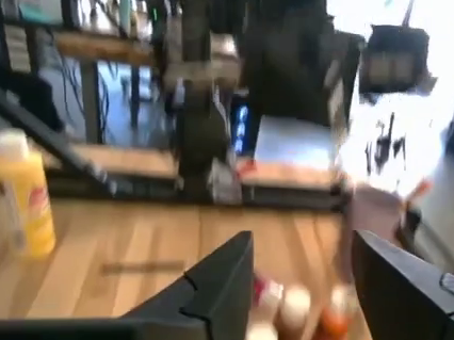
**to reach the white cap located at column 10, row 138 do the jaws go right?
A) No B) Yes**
A

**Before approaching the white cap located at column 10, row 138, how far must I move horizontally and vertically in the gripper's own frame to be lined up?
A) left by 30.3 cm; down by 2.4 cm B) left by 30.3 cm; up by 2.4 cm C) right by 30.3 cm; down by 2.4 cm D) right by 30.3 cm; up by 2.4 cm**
A

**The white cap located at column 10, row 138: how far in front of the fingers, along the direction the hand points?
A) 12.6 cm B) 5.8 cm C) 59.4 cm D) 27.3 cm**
D

